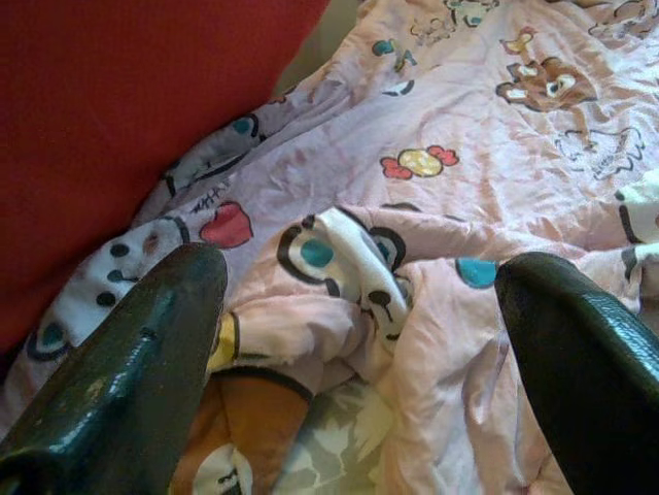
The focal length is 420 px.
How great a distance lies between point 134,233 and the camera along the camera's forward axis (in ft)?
1.61

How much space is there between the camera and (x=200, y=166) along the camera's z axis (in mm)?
638

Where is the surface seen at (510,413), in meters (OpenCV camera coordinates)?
(0.141, 0.128, 0.323)

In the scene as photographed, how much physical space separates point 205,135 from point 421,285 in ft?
1.46

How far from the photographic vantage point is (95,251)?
505 mm

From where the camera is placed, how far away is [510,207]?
1.737 feet

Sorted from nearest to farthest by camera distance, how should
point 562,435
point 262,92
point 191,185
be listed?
point 562,435 → point 191,185 → point 262,92

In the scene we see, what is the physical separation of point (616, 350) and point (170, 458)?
7.5 centimetres

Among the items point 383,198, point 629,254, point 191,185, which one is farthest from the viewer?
point 191,185

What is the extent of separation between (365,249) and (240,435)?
0.18 metres

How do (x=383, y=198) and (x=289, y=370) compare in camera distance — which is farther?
(x=383, y=198)

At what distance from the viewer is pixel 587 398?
6.7 cm

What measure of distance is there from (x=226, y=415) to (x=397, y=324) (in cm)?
16.3

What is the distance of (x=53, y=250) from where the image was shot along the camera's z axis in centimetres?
43.2

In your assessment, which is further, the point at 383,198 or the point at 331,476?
the point at 383,198

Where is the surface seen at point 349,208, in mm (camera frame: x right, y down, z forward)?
(17, -38, 383)

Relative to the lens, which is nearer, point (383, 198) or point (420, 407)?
point (420, 407)

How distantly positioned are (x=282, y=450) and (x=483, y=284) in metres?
0.22

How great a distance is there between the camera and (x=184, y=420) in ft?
0.25

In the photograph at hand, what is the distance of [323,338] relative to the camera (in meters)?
0.33

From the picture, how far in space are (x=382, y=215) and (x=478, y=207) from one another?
0.20 meters

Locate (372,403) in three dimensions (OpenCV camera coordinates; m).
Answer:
(0.038, 0.143, 0.385)

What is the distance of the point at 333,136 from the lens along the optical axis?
1.960ft
